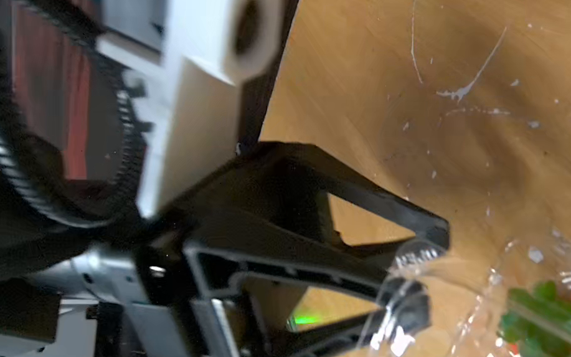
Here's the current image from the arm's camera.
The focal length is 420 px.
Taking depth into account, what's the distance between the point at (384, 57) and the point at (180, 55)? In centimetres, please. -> They're about 20.2 centimeters apart.
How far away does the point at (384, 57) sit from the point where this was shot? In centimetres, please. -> The depth is 31.1 centimeters.
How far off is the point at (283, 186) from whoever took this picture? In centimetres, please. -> About 18.8 centimeters.
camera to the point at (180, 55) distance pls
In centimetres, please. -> Close to 14.6 centimeters.
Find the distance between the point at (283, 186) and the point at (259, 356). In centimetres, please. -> I get 6.7 centimeters.
